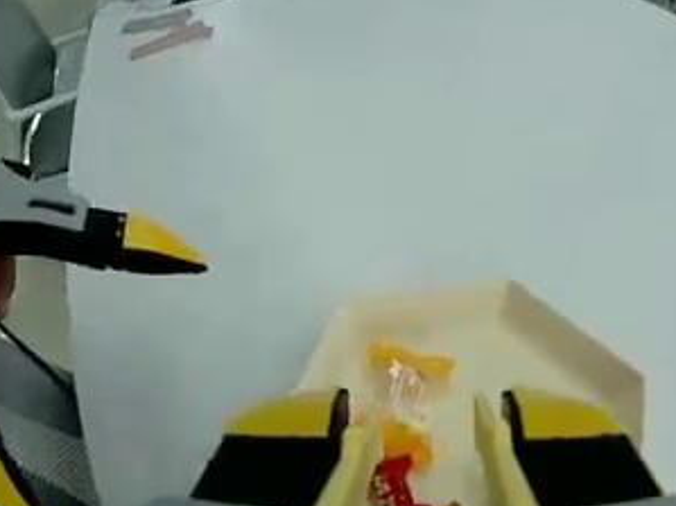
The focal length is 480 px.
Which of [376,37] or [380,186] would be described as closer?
[380,186]

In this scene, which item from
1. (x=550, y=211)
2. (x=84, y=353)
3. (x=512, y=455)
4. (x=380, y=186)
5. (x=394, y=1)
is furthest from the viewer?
(x=394, y=1)

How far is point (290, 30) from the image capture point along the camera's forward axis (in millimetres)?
700

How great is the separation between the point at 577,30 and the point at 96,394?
845 millimetres

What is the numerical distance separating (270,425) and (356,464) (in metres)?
0.020

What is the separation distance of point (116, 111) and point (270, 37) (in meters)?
0.273

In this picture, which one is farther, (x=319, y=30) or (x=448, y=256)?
(x=319, y=30)

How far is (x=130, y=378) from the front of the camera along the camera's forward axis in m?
0.309

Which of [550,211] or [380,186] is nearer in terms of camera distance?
[550,211]

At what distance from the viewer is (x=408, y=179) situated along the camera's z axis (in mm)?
432

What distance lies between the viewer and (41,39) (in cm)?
123.8

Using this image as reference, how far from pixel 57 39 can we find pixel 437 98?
57.61 inches

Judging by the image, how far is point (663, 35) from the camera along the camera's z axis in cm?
68.4

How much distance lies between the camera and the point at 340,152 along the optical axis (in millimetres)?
467

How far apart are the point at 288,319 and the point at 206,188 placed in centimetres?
17.4

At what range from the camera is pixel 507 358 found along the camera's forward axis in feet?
0.956

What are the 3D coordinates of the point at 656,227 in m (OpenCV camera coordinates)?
(0.288, -0.016, 0.363)

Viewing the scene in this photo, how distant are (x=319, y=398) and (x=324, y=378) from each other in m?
0.177

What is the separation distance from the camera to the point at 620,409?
0.241 meters

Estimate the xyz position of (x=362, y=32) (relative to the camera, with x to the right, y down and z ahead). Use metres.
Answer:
(0.030, -0.339, 0.679)

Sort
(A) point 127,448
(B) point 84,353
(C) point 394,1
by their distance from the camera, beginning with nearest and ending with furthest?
(A) point 127,448, (B) point 84,353, (C) point 394,1

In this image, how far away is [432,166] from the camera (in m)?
0.444

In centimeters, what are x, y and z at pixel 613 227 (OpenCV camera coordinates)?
(24.1, -1.7, 36.8)
